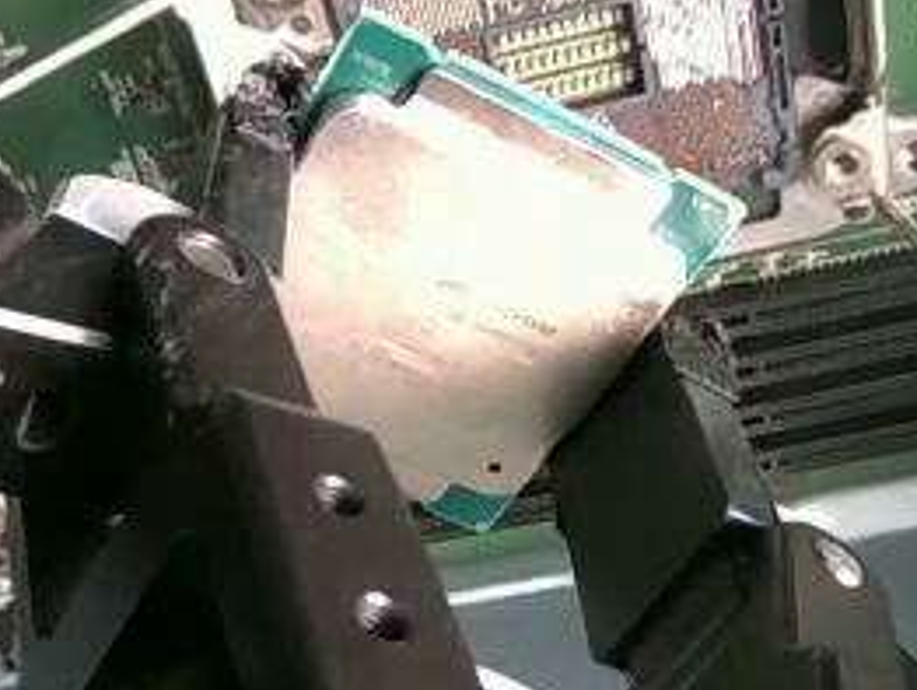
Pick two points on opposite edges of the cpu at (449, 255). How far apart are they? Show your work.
Actual size ≈ 4.3 cm
Edge pixels: (294, 135), (609, 380)
Size in the image = sqrt((609 - 294)^2 + (380 - 135)^2) = 399 px
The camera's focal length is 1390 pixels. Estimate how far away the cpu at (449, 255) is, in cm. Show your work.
Distance from the camera = focal length * actual size / size in the image = 1390 * 4.3 / 399 = 15.0 cm
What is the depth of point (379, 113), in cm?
13.7
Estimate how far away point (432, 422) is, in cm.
15.2
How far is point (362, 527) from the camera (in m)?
0.088
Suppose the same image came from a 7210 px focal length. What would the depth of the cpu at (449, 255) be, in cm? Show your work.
Distance from the camera = focal length * actual size / size in the image = 7210 * 4.3 / 399 = 77.7 cm
